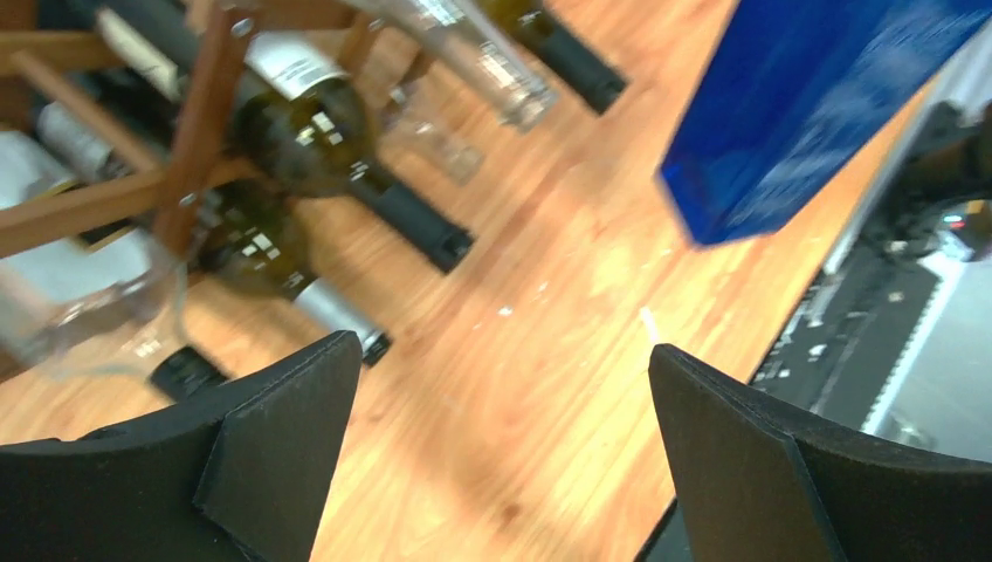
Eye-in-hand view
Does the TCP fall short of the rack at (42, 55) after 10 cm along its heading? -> yep
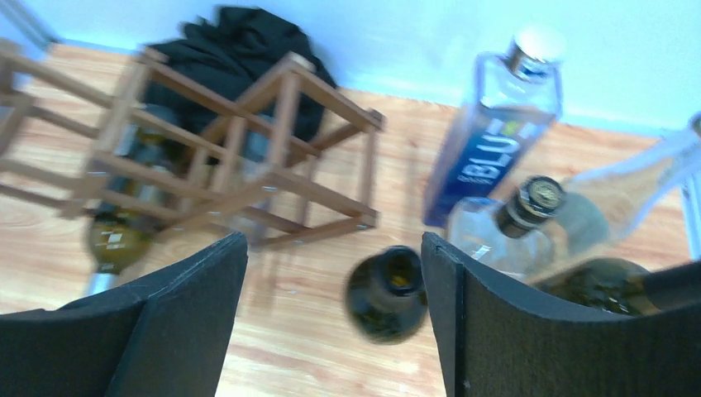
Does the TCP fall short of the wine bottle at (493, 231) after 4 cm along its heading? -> yep
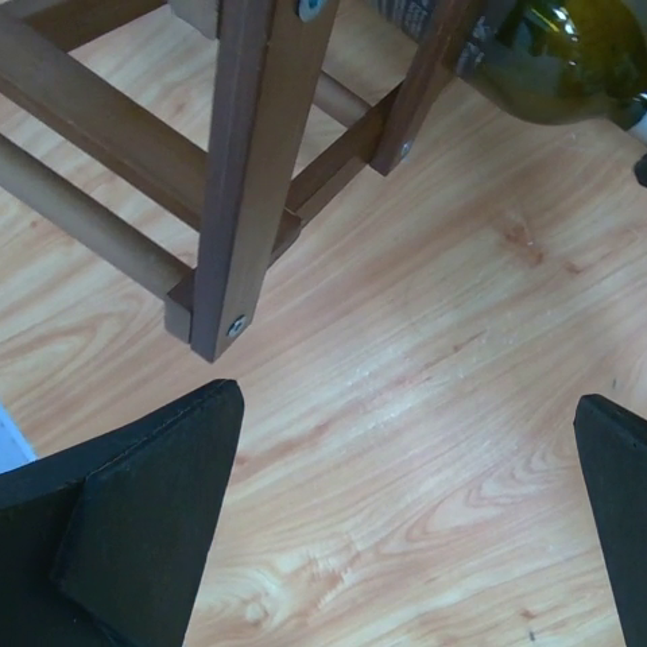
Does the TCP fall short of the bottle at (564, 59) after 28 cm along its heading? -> nope
